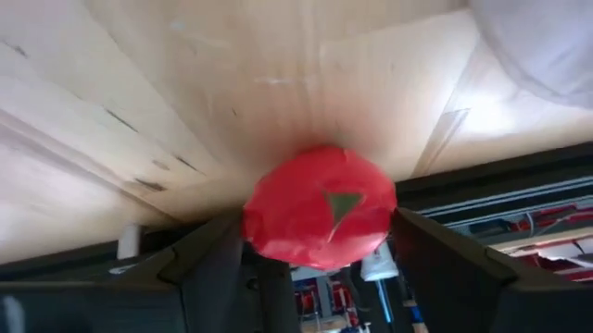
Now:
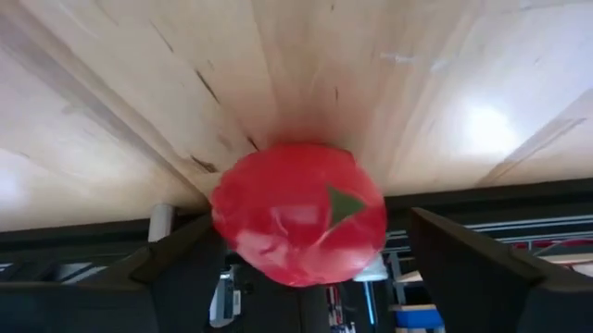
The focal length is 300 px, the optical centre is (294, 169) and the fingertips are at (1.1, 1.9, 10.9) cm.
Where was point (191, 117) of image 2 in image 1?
[120, 146]
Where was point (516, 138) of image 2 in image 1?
[421, 131]
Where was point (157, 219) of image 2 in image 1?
[126, 239]
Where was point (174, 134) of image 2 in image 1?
[111, 161]
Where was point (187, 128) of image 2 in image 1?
[121, 155]
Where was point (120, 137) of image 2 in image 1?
[66, 170]
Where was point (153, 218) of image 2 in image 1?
[121, 239]
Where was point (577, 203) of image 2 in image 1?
[504, 182]
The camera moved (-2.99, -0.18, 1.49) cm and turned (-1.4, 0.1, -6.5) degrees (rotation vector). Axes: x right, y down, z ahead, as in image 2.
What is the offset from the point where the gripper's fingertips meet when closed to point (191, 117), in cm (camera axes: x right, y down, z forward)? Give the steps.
In image 1: (120, 146)
Lens distortion: small
Corrected for the turn = (120, 146) rotated by (1.4, -0.1, 6.5) degrees = (123, 119)
Shift in x = 123 - 191 = -68 px
Pixels from centre = 123 - 294 = -171 px
Depth = (focal length × move right - pixels from centre × move ahead) / shift = (300 × (-2.99) - (-171) × 1.49) / (-68) = (-897 - (-254.79)) / (-68) = -642.21 / (-68) = 9.4 cm
Right of the camera = (x - centre x) × depth / focal length = (191 - 294) × 9.4 / 300 = -3.2 cm
Down from the camera = (y - centre y) × depth / focal length = (117 - 169) × 9.4 / 300 = -1.6 cm
From the fingertips = (right, down, depth) - fingertips = (-3.2, -1.6, 9.4) - (1.1, 1.9, 10.9) = (-4.3, -3.5, -1.5) cm
Between the fingers? no
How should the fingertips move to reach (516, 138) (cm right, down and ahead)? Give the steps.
In image 1: (421, 131)
Lens distortion: small
Corrected for the turn = (421, 131) rotated by (1.4, -0.1, 6.5) degrees = (425, 138)
Shift in x = 425 - 516 = -91 px
Pixels from centre = 425 - 294 = 131 px
Depth = (focal length × move right - pixels from centre × move ahead) / shift = (300 × (-2.99) - 131 × 1.49) / (-91) = (-897 - 195.19) / (-91) = -1092.19 / (-91) = 12.0 cm
Right of the camera = (x - centre x) × depth / focal length = (516 - 294) × 12.0 / 300 = 8.9 cm
Down from the camera = (y - centre y) × depth / focal length = (138 - 169) × 12.0 / 300 = -1.2 cm
From the fingertips = (right, down, depth) - fingertips = (8.9, -1.2, 12.0) - (1.1, 1.9, 10.9) = (7.8, -3.1, 1.1) cm
Between the fingers? no
